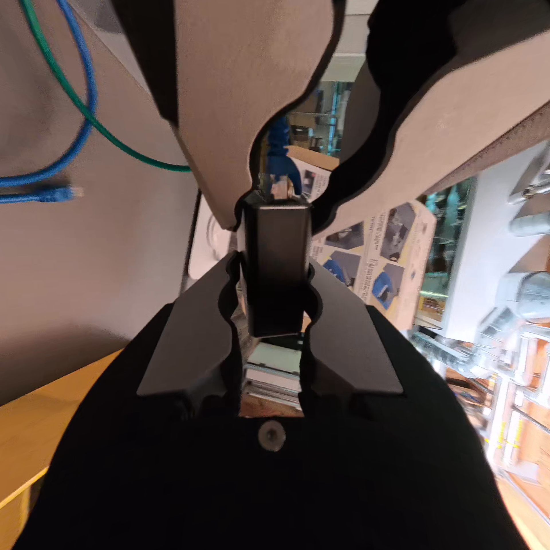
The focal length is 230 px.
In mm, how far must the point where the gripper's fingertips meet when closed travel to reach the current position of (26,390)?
272

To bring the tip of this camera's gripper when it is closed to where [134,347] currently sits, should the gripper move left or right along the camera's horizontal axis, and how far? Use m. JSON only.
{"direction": "left", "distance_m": 0.045}

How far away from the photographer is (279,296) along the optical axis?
0.345 ft

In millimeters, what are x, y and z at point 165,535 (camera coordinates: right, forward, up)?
(-18, 38, -43)

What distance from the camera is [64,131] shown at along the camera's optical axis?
0.685 feet

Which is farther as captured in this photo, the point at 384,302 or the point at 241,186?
the point at 384,302

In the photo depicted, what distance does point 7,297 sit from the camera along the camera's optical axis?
192mm

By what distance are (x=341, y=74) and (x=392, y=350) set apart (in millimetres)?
3780

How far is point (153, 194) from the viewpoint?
1.073 feet

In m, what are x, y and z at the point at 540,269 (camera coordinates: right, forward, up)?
(2.649, 2.305, 0.059)

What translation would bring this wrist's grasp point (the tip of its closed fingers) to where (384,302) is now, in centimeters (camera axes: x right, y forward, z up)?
(23.1, 32.9, -6.8)

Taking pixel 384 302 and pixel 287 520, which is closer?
pixel 287 520

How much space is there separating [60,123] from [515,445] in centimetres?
363.1

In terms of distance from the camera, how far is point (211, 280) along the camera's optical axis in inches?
4.31

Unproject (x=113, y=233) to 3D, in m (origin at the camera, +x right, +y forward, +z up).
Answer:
(-0.194, 0.277, 0.050)

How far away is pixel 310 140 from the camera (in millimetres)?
4157

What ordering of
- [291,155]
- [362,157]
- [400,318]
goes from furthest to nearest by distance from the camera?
[400,318], [291,155], [362,157]

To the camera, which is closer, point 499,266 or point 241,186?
point 241,186

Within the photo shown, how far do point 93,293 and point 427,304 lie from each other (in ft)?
15.013

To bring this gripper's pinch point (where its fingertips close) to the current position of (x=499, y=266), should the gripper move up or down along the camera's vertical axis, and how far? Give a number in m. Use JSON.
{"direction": "up", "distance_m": 0.075}

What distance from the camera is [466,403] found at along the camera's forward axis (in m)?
2.803

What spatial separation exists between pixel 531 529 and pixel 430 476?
3.238 m

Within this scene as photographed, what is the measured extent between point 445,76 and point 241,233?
0.080 m

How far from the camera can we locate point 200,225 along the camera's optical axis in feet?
1.502

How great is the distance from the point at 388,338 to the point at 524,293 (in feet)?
9.702

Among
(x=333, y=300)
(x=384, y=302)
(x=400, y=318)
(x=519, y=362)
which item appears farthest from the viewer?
(x=519, y=362)

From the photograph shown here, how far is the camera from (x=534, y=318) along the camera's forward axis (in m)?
2.016
